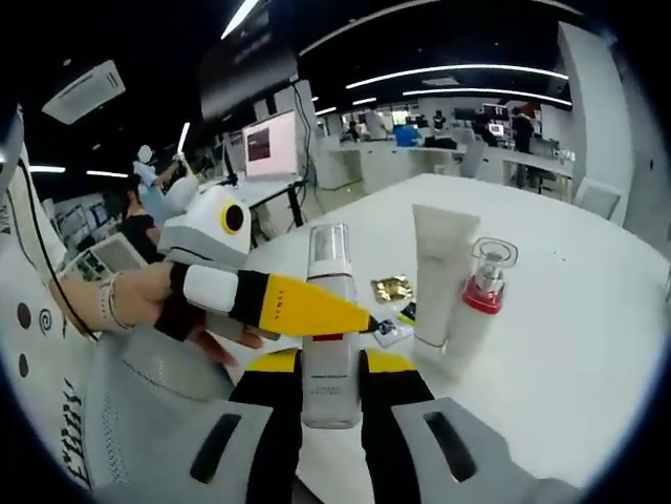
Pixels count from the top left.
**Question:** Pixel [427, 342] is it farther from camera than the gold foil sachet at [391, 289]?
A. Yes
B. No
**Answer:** B. No

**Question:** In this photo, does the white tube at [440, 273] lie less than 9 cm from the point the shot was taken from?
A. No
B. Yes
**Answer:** A. No

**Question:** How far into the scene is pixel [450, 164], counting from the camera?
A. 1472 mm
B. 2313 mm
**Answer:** B. 2313 mm

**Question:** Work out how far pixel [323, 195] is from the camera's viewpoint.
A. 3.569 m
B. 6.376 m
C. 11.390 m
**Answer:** A. 3.569 m

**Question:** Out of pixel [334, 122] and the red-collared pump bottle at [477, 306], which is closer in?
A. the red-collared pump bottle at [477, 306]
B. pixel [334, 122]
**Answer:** A. the red-collared pump bottle at [477, 306]

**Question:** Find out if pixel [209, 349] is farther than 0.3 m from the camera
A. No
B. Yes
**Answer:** A. No

